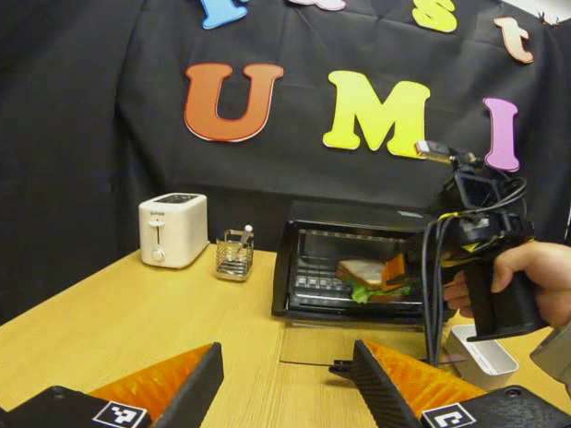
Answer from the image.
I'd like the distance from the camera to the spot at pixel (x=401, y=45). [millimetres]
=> 765 millimetres or so.
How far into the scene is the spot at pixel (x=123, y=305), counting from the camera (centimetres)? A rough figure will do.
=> That's 43 centimetres.
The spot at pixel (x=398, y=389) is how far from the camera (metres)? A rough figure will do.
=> It's 0.09 metres away.
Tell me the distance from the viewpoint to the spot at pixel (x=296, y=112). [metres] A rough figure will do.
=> Estimated at 0.82 metres.
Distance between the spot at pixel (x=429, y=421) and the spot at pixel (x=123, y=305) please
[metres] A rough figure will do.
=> Roughly 0.51 metres.
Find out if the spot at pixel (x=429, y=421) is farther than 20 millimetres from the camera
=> Yes
